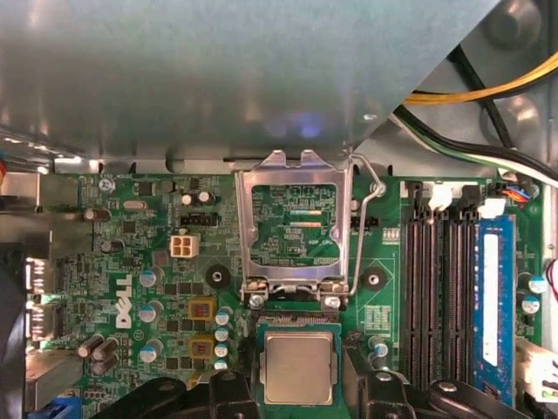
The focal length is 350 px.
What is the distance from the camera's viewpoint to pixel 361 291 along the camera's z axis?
16.5 cm

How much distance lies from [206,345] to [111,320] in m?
0.050

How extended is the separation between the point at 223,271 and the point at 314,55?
12.4cm

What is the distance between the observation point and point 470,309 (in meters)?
0.157

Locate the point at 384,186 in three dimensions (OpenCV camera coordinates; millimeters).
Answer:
(50, -13, 164)

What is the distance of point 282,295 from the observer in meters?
0.163

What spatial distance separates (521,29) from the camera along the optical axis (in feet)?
0.578

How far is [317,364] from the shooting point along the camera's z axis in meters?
0.148

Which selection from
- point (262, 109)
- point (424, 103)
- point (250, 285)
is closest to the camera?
point (262, 109)

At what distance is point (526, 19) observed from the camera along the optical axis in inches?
6.93

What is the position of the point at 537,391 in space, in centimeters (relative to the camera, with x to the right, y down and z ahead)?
(10.7, 7.3, 14.0)

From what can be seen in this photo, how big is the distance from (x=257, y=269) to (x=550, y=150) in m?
0.157

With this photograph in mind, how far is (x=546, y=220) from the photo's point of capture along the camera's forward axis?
0.167 m

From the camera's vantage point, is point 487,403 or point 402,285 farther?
point 402,285

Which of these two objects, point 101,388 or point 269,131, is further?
point 101,388

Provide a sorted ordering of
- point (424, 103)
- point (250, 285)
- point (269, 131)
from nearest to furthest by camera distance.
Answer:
point (269, 131), point (424, 103), point (250, 285)

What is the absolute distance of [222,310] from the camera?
165 millimetres

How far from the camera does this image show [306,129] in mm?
113

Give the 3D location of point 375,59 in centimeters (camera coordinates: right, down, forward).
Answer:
(1.8, -2.8, 6.2)

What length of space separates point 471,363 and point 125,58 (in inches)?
7.02

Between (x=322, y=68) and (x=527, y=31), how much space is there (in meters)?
0.175

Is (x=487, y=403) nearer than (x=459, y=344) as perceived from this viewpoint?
Yes

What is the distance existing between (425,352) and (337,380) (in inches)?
1.77
